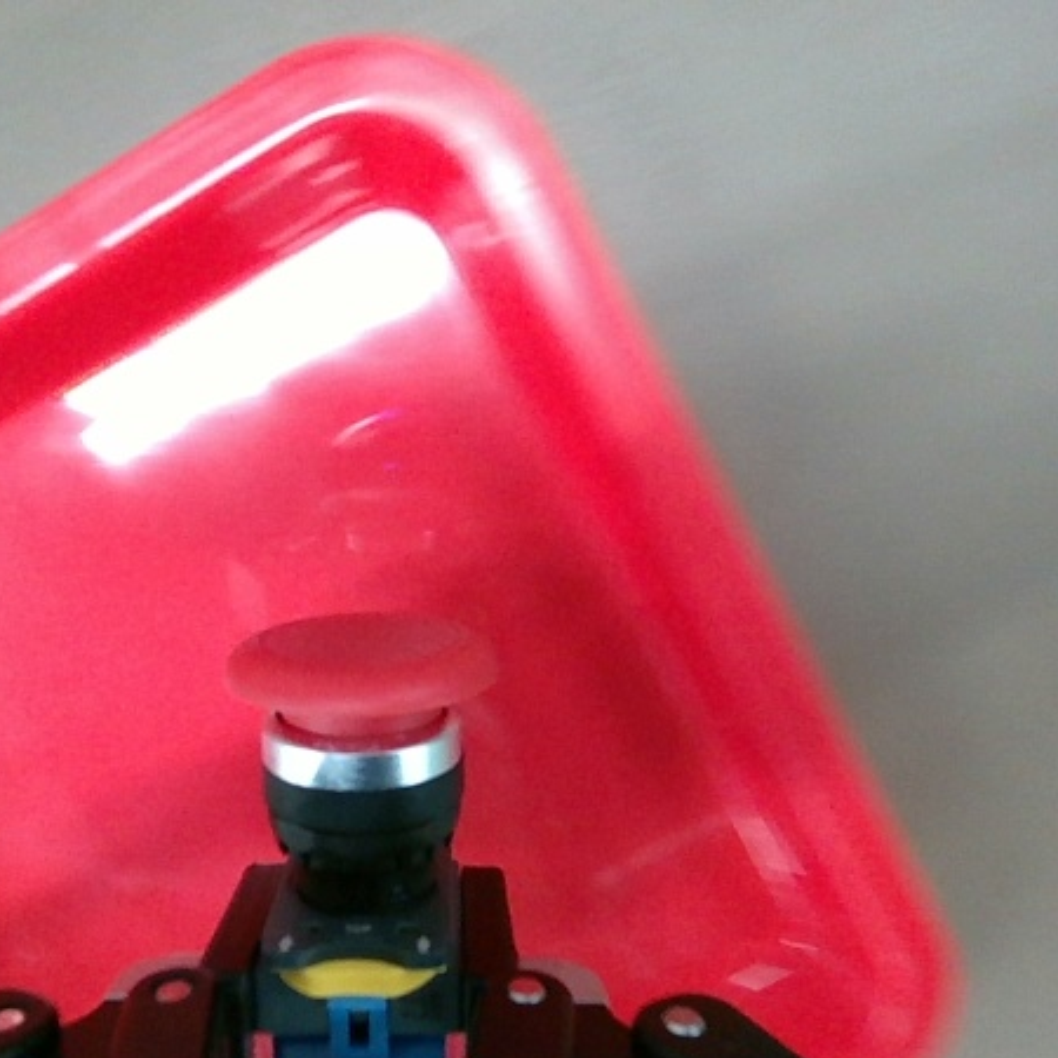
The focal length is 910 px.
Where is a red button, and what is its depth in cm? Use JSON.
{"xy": [358, 706], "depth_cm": 12.0}
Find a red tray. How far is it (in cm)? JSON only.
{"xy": [610, 353], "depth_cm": 17.6}
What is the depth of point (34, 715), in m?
0.21
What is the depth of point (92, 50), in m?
0.19
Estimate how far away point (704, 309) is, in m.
0.20
